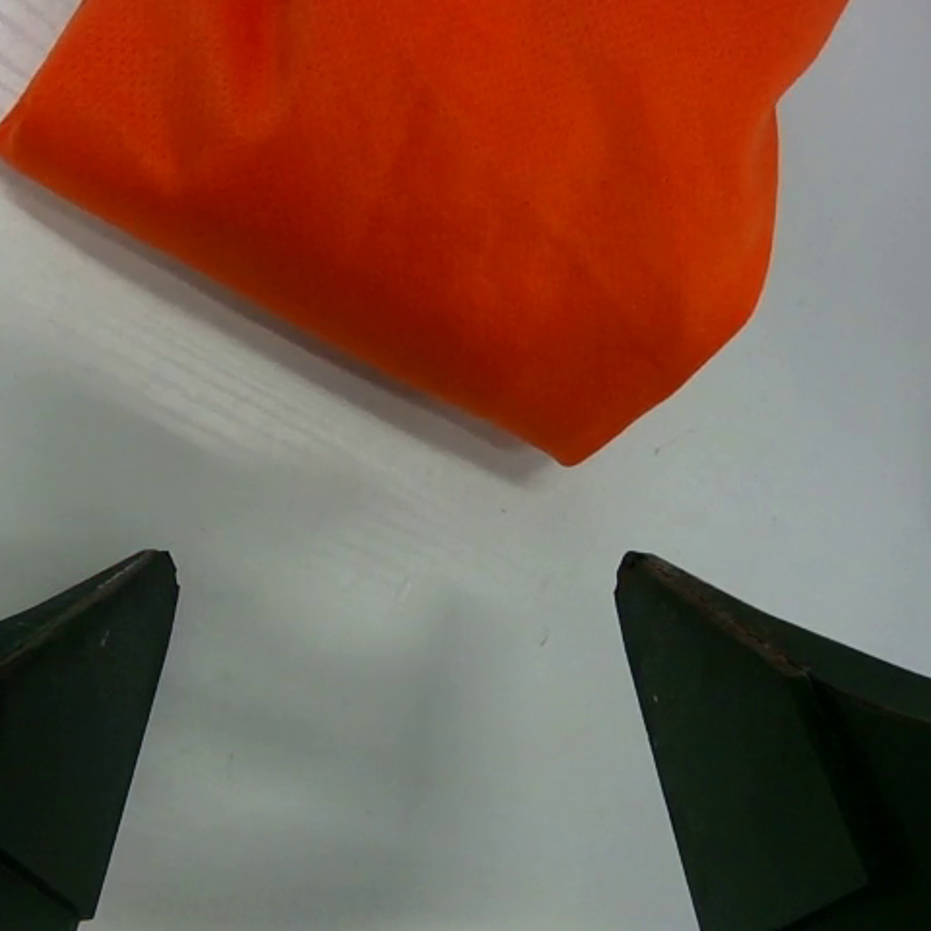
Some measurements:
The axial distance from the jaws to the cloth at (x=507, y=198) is 1.7 inches.
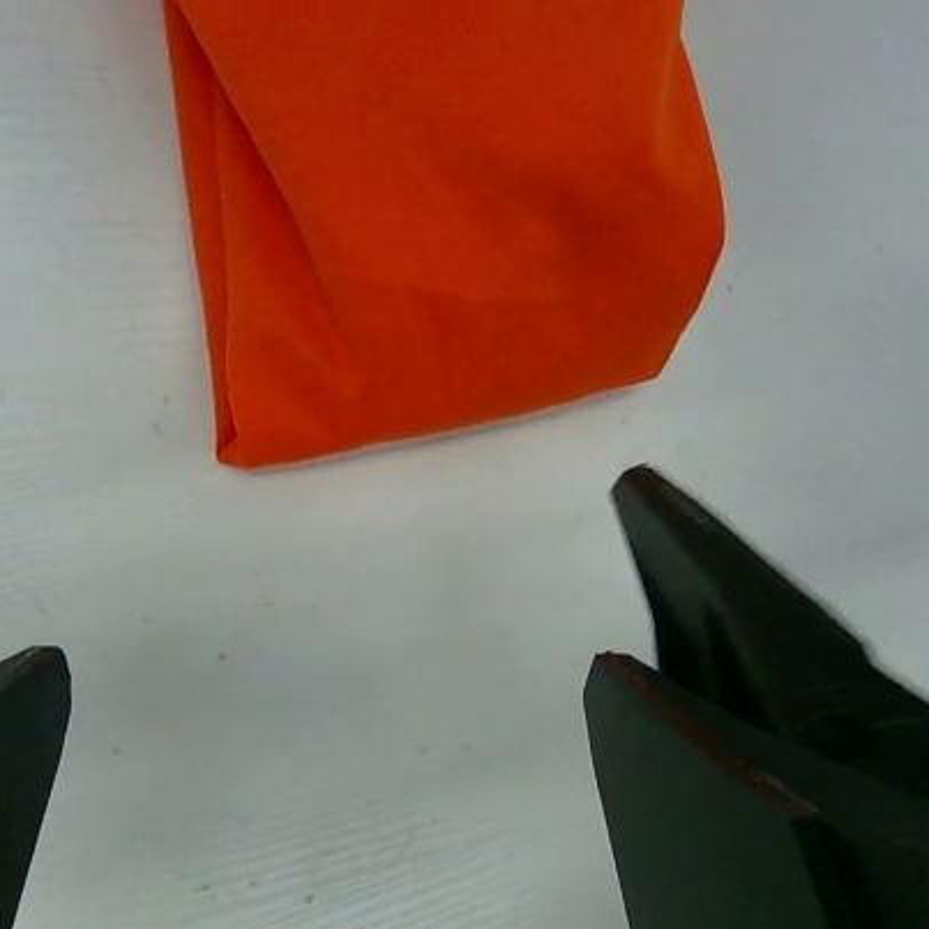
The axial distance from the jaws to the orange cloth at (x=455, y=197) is 4.9 inches.
